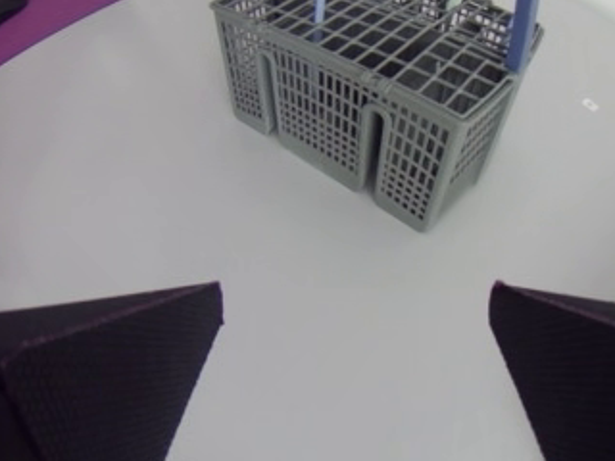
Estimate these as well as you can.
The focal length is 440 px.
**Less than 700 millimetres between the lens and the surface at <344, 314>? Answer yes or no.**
yes

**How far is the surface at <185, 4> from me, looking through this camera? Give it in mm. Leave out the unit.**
528

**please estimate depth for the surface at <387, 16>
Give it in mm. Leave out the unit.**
269

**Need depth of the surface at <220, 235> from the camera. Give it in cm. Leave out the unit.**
32.6

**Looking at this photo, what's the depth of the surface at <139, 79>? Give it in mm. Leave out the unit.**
438

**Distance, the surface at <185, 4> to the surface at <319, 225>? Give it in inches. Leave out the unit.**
16.0

